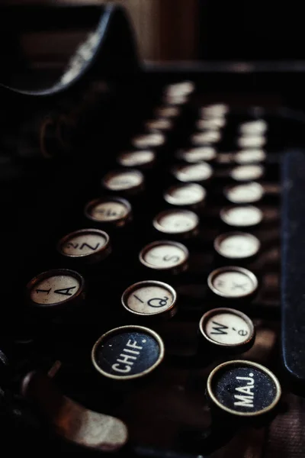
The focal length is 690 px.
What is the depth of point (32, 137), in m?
0.176
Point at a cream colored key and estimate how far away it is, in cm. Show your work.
Position in the image: (56, 288)
Opposite edges: (27, 292), (84, 284)
Span in the image = sqrt((84 - 27)^2 + (292 - 284)^2) = 58 px
True span: about 1.3 cm
Distance = focal length * true span / span in the image = 690 * 1.3 / 58 = 15.5 cm
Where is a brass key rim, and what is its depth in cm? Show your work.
Position in the image: (249, 366)
Opposite edges: (207, 381), (280, 395)
Span in the image = sqrt((280 - 207)^2 + (395 - 381)^2) = 74 px
True span: about 1.5 cm
Distance = focal length * true span / span in the image = 690 * 1.5 / 74 = 14.0 cm
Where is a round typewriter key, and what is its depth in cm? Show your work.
Position in the image: (127, 353)
Opposite edges: (91, 359), (163, 346)
Span in the image = sqrt((163 - 91)^2 + (359 - 346)^2) = 73 px
True span: about 1.5 cm
Distance = focal length * true span / span in the image = 690 * 1.5 / 73 = 14.2 cm
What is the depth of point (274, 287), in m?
0.210
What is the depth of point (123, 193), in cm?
19.5
